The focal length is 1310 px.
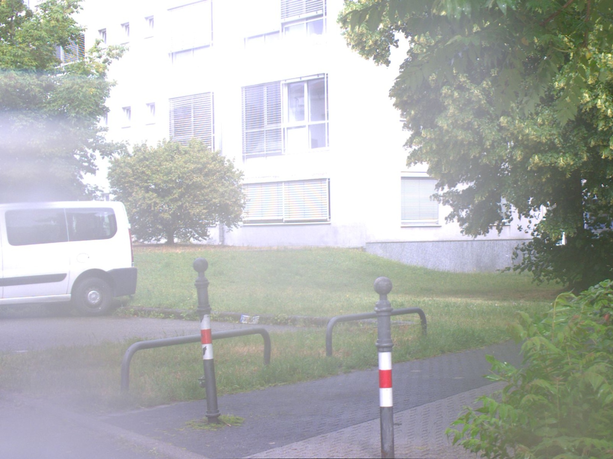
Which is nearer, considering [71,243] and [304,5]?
[71,243]

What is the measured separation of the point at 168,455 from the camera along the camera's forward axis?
7939 millimetres

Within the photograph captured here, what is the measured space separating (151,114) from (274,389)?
122ft

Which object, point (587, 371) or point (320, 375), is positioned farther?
point (320, 375)

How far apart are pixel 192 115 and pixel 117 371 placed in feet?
112

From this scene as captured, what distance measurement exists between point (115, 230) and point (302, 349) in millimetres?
9854

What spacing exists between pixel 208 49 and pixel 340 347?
3263cm

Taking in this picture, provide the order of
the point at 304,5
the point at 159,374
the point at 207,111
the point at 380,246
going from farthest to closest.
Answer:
the point at 207,111, the point at 304,5, the point at 380,246, the point at 159,374

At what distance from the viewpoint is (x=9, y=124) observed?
94.2ft

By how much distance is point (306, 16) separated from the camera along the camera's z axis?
1589 inches

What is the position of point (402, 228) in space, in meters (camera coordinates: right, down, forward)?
(2.75, -0.03, 37.76)

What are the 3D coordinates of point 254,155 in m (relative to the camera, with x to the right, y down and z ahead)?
(-1.66, -2.36, 42.06)

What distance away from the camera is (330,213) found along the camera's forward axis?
39.0 meters

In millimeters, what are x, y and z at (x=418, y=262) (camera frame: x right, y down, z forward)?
(3236, 939, 38000)

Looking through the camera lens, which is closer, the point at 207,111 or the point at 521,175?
the point at 521,175

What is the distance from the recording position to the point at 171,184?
121 ft

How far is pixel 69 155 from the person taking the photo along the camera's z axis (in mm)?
28762

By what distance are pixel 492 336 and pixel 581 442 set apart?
29.9 ft

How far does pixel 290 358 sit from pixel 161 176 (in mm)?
24928

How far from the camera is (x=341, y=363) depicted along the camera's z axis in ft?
39.7

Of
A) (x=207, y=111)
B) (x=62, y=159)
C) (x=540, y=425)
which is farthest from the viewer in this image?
(x=207, y=111)

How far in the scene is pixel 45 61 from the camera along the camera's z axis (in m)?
29.3

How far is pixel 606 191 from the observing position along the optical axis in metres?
20.4
